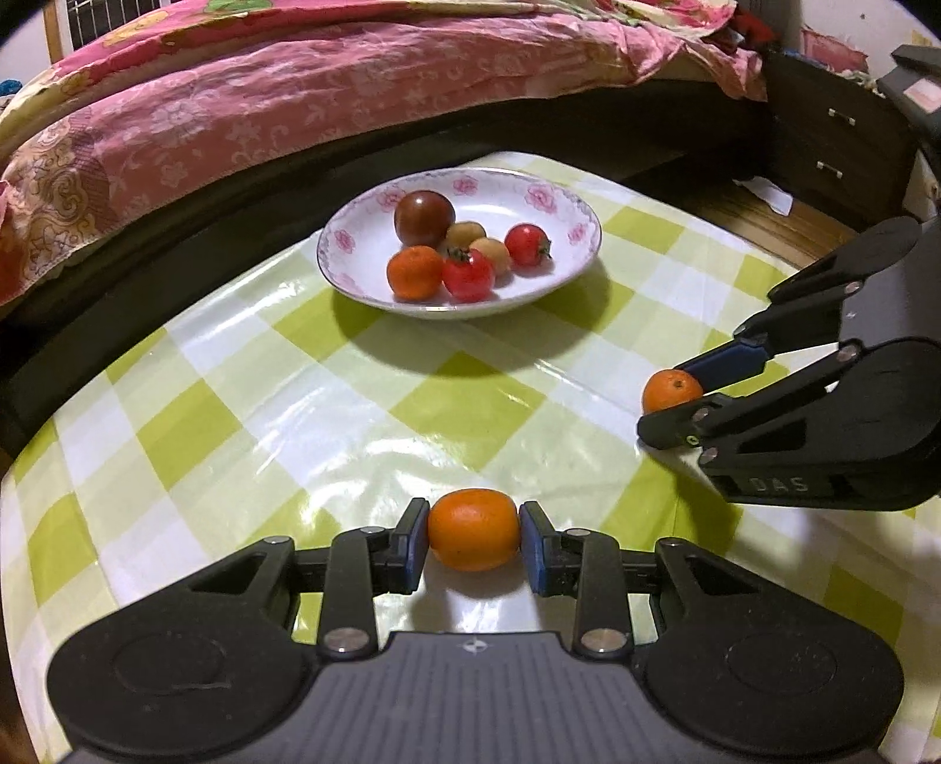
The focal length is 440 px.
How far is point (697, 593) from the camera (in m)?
0.068
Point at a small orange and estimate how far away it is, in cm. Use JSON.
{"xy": [474, 529], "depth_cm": 13.4}
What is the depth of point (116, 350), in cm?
23.5
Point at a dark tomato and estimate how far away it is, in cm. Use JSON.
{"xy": [424, 218], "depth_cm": 26.4}
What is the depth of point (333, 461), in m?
0.191
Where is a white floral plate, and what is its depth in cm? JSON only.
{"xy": [553, 206], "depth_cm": 29.1}
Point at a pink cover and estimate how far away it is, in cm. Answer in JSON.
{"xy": [294, 100], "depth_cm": 24.8}
